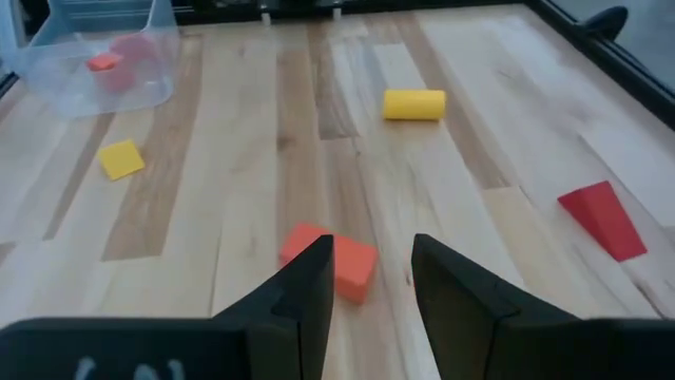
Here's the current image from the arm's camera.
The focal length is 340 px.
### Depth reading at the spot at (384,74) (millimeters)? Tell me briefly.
The spot at (384,74) is at a depth of 422 millimeters.

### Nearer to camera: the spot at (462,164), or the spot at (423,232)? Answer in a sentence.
In the comparison between the spot at (462,164) and the spot at (423,232), the closer to the camera is the spot at (423,232).

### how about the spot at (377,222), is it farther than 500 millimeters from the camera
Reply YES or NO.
NO

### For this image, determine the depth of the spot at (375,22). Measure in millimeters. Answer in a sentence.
Seen from the camera, the spot at (375,22) lies at a depth of 517 millimeters.

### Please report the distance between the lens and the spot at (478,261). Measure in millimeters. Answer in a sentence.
The spot at (478,261) appears at a camera distance of 254 millimeters.

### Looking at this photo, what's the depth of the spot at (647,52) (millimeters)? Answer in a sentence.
Relative to the camera, the spot at (647,52) sits at a depth of 439 millimeters.

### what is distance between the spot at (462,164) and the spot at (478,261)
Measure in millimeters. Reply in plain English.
Straight-line distance, the spot at (462,164) to the spot at (478,261): 102 millimeters.

